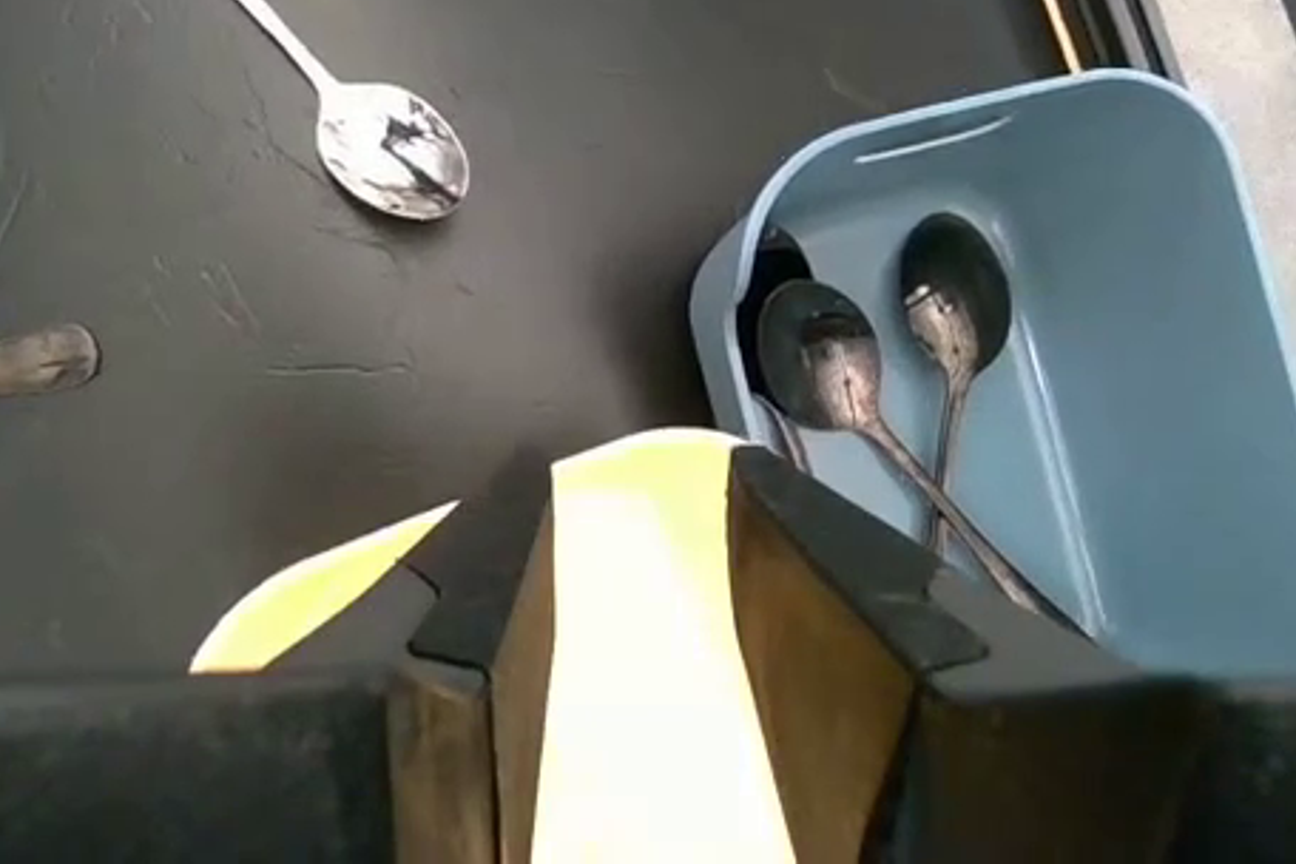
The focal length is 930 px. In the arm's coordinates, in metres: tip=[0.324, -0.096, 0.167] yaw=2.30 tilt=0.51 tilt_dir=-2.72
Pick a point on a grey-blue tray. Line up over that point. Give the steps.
Grey-blue tray: at (1126, 328)
Where the gripper would land: (493, 480)
Offset right in the picture ≈ 0.188 m
Offset up in the picture ≈ 0.047 m
Picture right, in the arm's axes = (cos(yaw), sin(yaw)) = (cos(2.30), sin(2.30)) = (-0.666, 0.746)
Picture up, in the arm's axes = (-sin(yaw), cos(yaw)) = (-0.746, -0.666)
Move = offset right · picture right + offset up · picture up = 0.188 · (-0.666, 0.746) + 0.047 · (-0.746, -0.666) = (-0.160, 0.109) m
Target = tip + move = (0.324, -0.096) + (-0.160, 0.109) = (0.164, 0.013) m
Distance to move = √((-0.160)² + 0.109²) = 0.194 m
Lined up already (within 0.02 m)? 0.194 ≥ 0.02, so no
